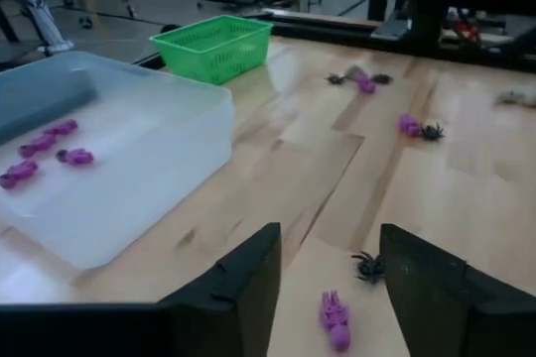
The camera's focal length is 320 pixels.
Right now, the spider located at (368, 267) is 5 inches from the gripper tips.
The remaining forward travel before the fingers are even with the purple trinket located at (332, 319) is 2 inches.
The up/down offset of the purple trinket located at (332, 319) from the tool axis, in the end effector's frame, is 3 inches down.
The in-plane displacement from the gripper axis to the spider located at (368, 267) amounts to 1 inch right and 3 inches down.
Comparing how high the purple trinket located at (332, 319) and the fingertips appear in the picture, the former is lower.
